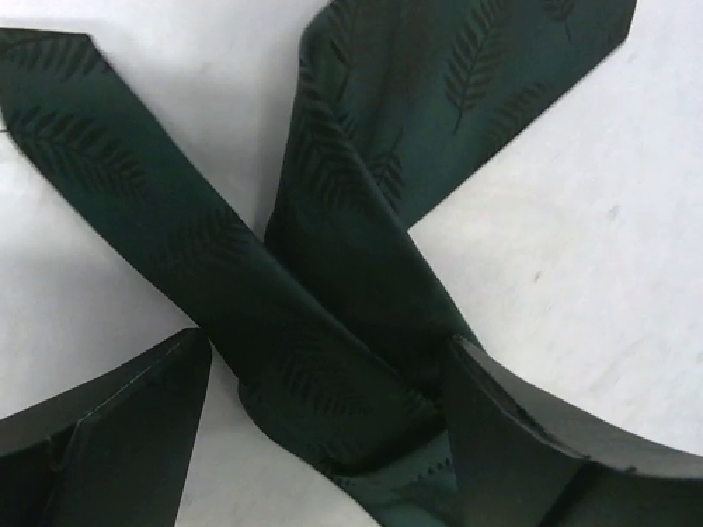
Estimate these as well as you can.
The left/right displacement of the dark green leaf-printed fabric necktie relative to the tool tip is 4 centimeters to the right.
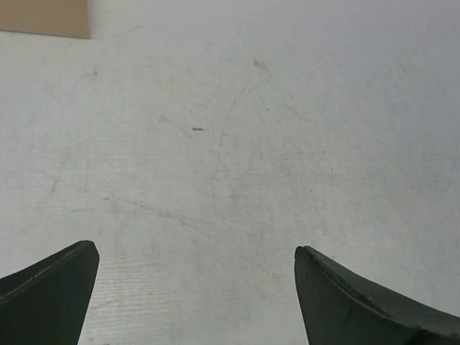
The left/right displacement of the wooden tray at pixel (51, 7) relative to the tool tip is 15 centimeters to the left.
